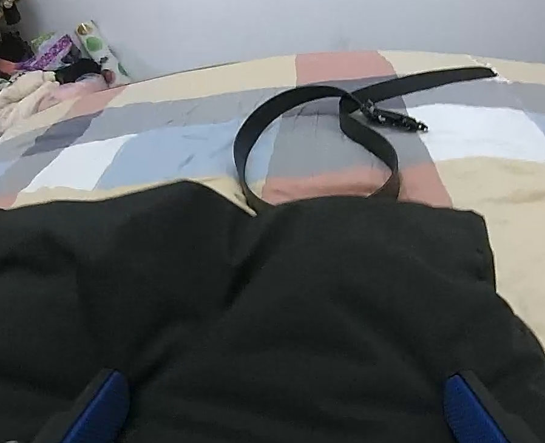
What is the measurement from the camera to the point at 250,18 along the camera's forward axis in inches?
64.31

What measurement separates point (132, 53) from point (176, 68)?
0.28m

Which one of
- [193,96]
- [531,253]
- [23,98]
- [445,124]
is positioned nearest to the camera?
[531,253]

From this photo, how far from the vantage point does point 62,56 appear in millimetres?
1689

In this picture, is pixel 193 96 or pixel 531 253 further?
pixel 193 96

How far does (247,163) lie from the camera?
43.8cm

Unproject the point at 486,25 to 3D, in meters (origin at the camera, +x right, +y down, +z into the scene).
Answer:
(0.990, -0.971, 1.384)

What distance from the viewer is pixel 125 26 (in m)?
1.72

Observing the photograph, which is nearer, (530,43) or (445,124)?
(445,124)

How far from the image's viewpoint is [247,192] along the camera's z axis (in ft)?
1.23

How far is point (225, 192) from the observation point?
39.8cm

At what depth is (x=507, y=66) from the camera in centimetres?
65.7

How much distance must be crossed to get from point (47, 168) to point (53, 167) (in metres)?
0.02

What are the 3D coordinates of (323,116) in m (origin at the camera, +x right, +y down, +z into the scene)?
(0.071, -0.150, 0.514)

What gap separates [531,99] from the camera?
1.638 ft

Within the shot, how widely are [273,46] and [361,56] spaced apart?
1102 mm

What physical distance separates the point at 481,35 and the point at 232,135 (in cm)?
158.6

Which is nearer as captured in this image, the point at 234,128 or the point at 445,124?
the point at 445,124

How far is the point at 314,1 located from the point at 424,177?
1.54 m

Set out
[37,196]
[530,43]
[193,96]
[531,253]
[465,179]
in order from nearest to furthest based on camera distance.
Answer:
[531,253] → [465,179] → [37,196] → [193,96] → [530,43]

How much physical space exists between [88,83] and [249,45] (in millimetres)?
851

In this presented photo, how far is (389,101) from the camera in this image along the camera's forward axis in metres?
0.51

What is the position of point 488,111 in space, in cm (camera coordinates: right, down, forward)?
(31.1, -17.0, 46.5)
